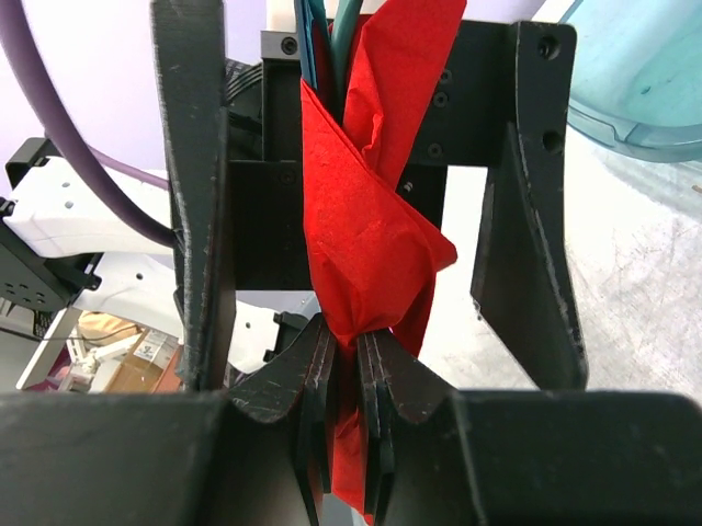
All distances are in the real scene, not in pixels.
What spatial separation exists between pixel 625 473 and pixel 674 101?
451 mm

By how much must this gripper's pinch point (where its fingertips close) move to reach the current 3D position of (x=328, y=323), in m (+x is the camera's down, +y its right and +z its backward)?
(-0.002, -0.003, 0.033)

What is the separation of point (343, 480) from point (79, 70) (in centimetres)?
66.9

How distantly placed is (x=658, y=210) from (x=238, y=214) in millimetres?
337

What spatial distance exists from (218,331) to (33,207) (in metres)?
0.278

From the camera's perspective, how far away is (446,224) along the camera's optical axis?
1.850ft

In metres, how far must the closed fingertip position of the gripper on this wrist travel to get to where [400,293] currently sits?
0.042

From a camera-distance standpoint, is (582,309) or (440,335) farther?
(440,335)

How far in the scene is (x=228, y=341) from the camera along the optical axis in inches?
4.64

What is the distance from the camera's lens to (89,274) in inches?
14.70

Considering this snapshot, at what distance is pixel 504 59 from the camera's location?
14.8 cm

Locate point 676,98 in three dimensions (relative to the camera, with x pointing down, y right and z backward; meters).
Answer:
(-0.140, 0.280, -0.365)

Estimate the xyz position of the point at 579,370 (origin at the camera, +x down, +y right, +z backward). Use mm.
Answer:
(27, 57, -105)

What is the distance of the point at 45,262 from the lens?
341mm

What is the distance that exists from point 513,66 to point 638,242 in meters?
0.271

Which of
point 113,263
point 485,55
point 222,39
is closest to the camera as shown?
point 222,39

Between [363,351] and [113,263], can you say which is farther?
[113,263]

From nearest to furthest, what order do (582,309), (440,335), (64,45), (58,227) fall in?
(58,227) < (582,309) < (440,335) < (64,45)

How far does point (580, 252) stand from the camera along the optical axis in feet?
1.243

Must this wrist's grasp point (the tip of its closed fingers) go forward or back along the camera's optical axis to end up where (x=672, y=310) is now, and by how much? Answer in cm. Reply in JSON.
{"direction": "forward", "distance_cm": 14.8}

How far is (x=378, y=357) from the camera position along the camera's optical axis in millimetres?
99

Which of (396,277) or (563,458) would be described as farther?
(396,277)

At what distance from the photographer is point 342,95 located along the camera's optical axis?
11.5 centimetres

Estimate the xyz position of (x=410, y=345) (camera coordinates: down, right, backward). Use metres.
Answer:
(0.024, 0.018, -0.123)

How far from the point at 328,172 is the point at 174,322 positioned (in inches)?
14.71

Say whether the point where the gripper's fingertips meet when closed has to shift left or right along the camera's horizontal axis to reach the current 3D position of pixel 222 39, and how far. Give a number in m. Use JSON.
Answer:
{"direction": "left", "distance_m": 0.035}

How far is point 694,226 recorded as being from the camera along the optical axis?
1.018 ft
